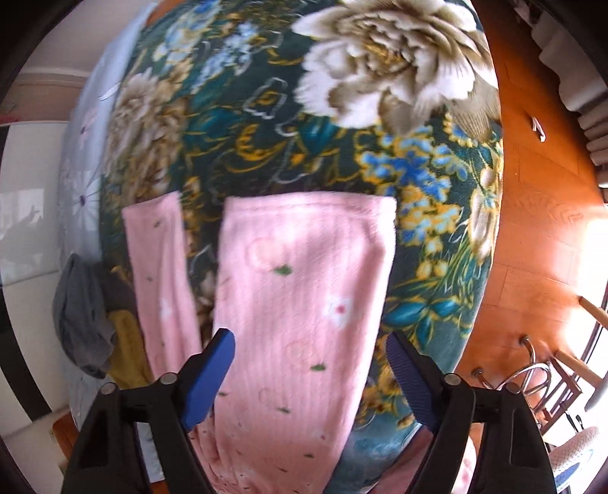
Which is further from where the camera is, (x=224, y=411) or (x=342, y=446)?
(x=224, y=411)

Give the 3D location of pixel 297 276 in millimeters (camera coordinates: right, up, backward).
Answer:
(-9, -11, -218)

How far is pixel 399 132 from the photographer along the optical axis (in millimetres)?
167

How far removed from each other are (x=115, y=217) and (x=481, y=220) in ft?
2.00

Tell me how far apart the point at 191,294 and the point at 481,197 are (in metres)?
0.35

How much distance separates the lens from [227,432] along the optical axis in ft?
1.10

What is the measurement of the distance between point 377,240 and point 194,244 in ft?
0.74

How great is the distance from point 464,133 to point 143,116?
504 millimetres

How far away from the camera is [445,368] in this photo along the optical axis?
187mm

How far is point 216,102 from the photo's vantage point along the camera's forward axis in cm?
23.1

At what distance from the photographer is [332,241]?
7.88 inches

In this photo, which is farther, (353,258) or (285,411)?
(285,411)

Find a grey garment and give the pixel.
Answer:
(80, 327)

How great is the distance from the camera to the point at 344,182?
0.20 meters

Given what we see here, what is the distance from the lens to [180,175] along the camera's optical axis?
0.27m

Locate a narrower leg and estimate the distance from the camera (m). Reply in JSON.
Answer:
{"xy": [160, 266], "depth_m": 0.290}

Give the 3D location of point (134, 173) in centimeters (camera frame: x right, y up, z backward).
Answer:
(-32.2, 16.9, -32.4)

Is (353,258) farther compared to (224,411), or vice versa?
(224,411)

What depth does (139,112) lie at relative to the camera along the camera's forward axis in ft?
0.99
